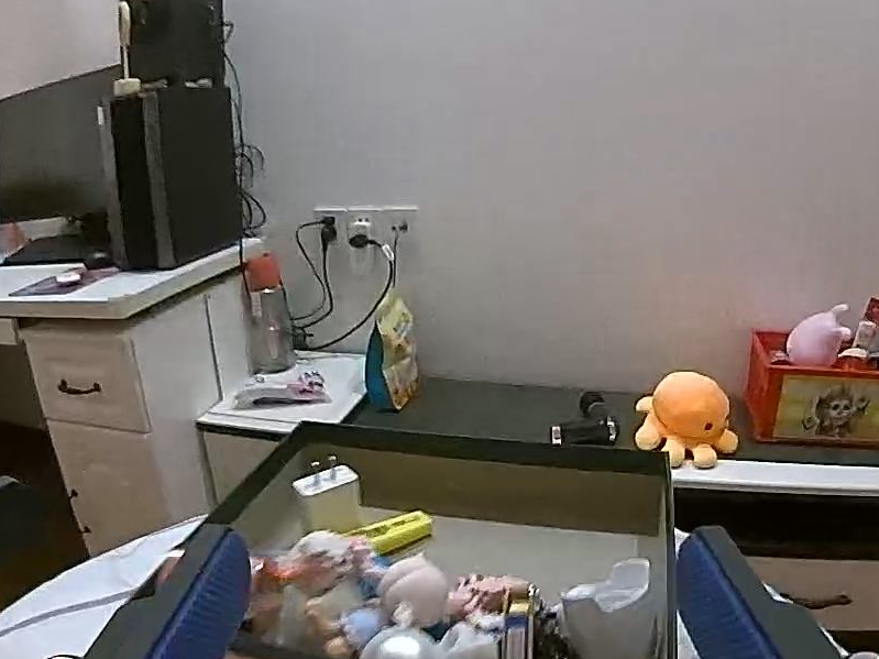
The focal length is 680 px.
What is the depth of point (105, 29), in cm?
146.6
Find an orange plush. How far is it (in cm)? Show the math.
Location: (689, 407)
Opposite edges: (686, 457), (689, 371)
Span in pixels = √((689 − 686)² + (457 − 371)²) = 86 px
True span ≈ 15.2 cm
Distance = focal length × true span / span in pixels = 680 × 15.2 / 86 = 120.2 cm
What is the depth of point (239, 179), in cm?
149.2
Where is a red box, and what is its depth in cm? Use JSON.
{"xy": [792, 403], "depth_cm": 115.9}
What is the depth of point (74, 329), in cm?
110.3
